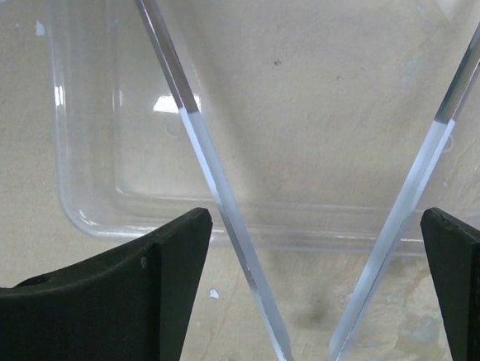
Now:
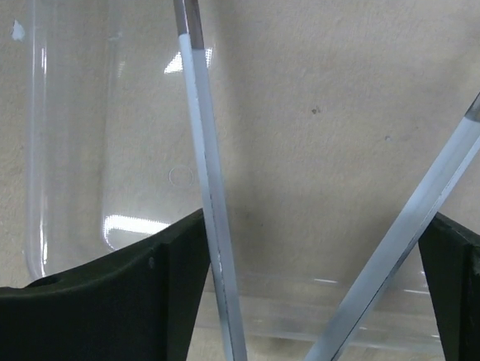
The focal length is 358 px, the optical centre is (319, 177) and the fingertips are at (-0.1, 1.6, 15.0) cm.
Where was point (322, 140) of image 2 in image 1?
[285, 86]
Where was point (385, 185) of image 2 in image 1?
[343, 118]
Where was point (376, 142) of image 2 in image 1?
[330, 83]
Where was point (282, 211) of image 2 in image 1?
[260, 150]
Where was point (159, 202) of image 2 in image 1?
[161, 152]
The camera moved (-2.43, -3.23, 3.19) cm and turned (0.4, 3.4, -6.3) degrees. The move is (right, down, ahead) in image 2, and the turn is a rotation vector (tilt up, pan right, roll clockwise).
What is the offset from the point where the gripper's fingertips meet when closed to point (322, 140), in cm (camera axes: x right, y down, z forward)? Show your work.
Same point in image 1: (285, 86)
Lens distortion: small
With the camera's turn undone = (285, 86) rotated by (-0.4, -3.4, 6.3) degrees = (274, 84)
Shift in y = 84 - 140 = -56 px
Pixels from centre = 84 - 177 = -93 px
Depth = (focal length * move down - pixels from centre * move ahead) / shift = (358 * (-3.23) - (-93) * 3.19) / (-56) = (-1156.34 - (-296.67)) / (-56) = -859.67 / (-56) = 15.4 cm
Right of the camera = (x - centre x) * depth / focal length = (322 - 319) * 15.4 / 358 = 0.1 cm
Down from the camera = (y - centre y) * depth / focal length = (140 - 177) * 15.4 / 358 = -1.6 cm
Offset = (right, down, depth) - fingertips = (0.1, -1.6, 15.4) - (-0.1, 1.6, 15.0) = (0.2, -3.2, 0.4) cm
Would the fingertips close on that exact spot? no
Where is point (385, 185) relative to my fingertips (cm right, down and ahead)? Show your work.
Same point in image 1: (343, 118)
Lens distortion: small
With the camera's turn undone = (343, 118) rotated by (-0.4, -3.4, 6.3) degrees = (328, 123)
Shift in y = 123 - 185 = -62 px
Pixels from centre = 123 - 177 = -54 px
Depth = (focal length * move down - pixels from centre * move ahead) / shift = (358 * (-3.23) - (-54) * 3.19) / (-62) = (-1156.34 - (-172.26)) / (-62) = -984.08 / (-62) = 15.9 cm
Right of the camera = (x - centre x) * depth / focal length = (385 - 319) * 15.9 / 358 = 2.9 cm
Down from the camera = (y - centre y) * depth / focal length = (185 - 177) * 15.9 / 358 = 0.4 cm
Offset = (right, down, depth) - fingertips = (2.9, 0.4, 15.9) - (-0.1, 1.6, 15.0) = (3.0, -1.2, 0.9) cm
Would the fingertips close on that exact spot? no
